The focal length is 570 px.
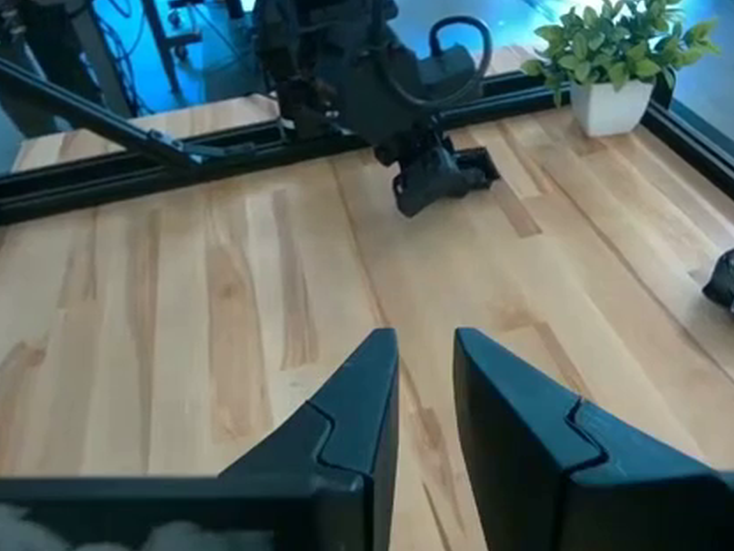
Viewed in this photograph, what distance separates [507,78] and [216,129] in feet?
1.189

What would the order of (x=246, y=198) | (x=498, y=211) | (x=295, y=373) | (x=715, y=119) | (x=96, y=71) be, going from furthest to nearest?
(x=715, y=119), (x=96, y=71), (x=246, y=198), (x=498, y=211), (x=295, y=373)

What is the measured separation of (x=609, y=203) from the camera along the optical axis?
1.768ft

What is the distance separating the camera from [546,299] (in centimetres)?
46.4

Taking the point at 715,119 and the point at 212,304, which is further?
the point at 715,119

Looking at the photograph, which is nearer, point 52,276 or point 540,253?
point 540,253

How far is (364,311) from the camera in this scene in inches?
18.76

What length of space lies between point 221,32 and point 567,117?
8.217ft

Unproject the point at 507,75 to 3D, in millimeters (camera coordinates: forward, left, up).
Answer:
(703, -175, 249)

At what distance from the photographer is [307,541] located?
36mm

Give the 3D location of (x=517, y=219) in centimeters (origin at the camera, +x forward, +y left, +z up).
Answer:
(53.8, -14.3, 5.3)

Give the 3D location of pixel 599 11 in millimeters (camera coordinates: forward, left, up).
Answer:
(541, -225, 255)

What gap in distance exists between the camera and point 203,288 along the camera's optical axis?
0.516 m

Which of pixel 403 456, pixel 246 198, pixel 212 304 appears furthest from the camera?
pixel 246 198

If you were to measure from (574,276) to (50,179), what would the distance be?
1.843 ft

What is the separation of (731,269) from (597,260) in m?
0.101

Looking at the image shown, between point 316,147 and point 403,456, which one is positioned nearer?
point 403,456

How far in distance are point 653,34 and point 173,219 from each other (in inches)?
19.97

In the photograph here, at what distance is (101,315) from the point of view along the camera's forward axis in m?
0.506

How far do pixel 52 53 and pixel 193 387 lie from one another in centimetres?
145.6

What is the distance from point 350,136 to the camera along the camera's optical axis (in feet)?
2.118

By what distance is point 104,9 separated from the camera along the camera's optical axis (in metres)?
1.697

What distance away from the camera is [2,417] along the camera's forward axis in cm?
43.7
